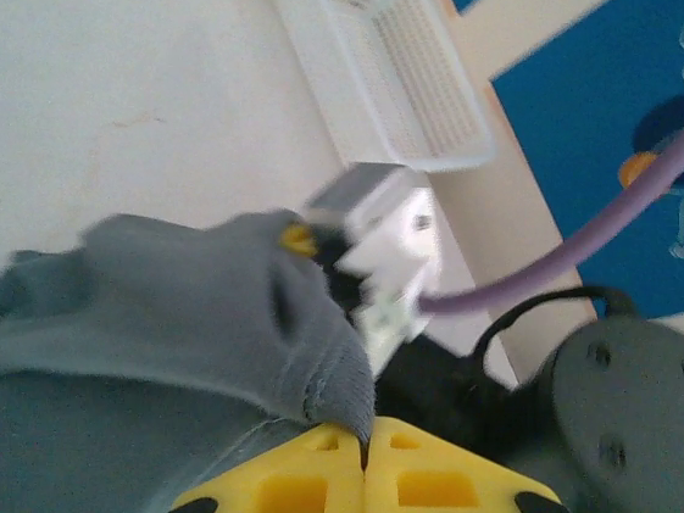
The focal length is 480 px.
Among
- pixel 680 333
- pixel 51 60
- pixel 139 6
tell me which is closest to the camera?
pixel 680 333

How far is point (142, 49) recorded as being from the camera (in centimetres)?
48.9

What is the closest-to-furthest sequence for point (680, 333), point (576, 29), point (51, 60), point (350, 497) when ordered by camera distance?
point (350, 497) < point (680, 333) < point (51, 60) < point (576, 29)

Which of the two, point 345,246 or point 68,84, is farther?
point 68,84

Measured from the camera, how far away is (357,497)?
0.207ft

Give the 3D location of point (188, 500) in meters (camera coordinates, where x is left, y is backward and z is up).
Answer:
(0.021, -0.064, -0.033)

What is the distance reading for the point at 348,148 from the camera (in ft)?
1.957

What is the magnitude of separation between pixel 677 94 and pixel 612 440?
61.3cm

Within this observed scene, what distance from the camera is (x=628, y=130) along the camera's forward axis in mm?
612

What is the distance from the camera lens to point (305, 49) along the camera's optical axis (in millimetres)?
612

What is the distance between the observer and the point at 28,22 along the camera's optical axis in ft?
1.389

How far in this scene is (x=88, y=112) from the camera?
431mm

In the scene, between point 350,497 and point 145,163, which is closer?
point 350,497

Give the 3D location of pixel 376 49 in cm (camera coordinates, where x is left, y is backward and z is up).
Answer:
(-5.4, -76.0, 32.7)

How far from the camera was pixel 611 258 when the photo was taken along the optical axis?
655 mm

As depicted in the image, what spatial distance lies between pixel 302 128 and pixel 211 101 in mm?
121

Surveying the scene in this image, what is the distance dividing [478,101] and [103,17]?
20.24 inches

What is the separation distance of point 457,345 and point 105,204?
46.5 centimetres

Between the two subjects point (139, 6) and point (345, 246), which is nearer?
point (345, 246)

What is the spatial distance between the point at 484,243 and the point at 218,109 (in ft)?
1.528

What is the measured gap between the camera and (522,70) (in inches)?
26.96

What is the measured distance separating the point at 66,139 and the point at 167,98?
115mm

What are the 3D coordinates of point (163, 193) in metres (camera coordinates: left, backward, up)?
(0.165, -0.450, 0.059)
